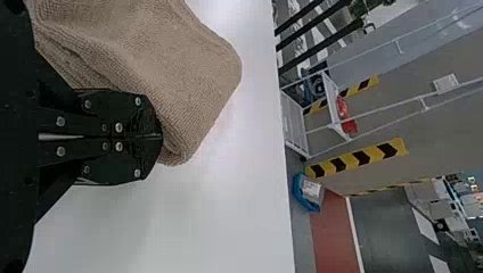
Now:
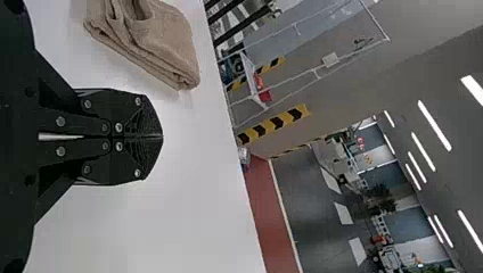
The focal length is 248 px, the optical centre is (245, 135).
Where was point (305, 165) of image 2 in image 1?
[393, 206]
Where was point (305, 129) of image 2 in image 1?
[400, 168]
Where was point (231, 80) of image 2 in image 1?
[310, 102]
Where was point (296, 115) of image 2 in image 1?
[389, 152]
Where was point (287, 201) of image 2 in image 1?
[366, 250]
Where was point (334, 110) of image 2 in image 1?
[445, 151]
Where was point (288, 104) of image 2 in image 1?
[379, 137]
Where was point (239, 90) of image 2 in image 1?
[318, 115]
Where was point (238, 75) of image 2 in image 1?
[318, 98]
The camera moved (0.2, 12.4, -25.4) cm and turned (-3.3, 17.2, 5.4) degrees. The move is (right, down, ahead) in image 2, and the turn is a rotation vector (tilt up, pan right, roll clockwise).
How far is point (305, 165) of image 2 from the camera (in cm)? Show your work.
Same point in image 1: (393, 206)
Lens distortion: small
Corrected for the turn = (393, 206) rotated by (3.3, -17.2, -5.4) degrees = (308, 174)
Shift in y = 174 - 165 = 9 px, too small to triangulate
Depth by eye ~ 522.1 cm
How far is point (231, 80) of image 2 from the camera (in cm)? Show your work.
Same point in image 1: (310, 102)
Lens distortion: small
Corrected for the turn = (310, 102) rotated by (3.3, -17.2, -5.4) degrees = (230, 86)
Shift in y = 86 - 80 = 6 px, too small to triangulate
Depth by eye ~ 282.7 cm
